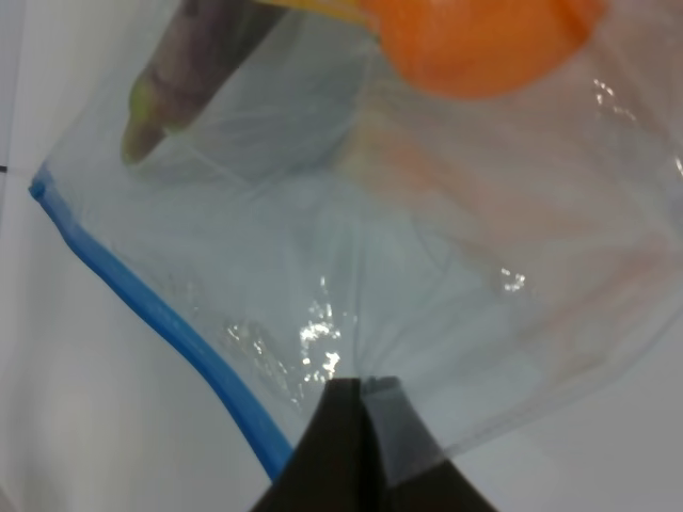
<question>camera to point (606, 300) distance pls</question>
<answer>17.9 cm.</answer>
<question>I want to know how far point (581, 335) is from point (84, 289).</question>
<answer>41.7 cm.</answer>
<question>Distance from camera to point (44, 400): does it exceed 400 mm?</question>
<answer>Yep.</answer>
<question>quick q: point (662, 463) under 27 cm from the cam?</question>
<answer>Yep.</answer>
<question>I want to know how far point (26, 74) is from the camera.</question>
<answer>66.6 cm.</answer>
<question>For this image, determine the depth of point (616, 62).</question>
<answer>18.2 cm.</answer>
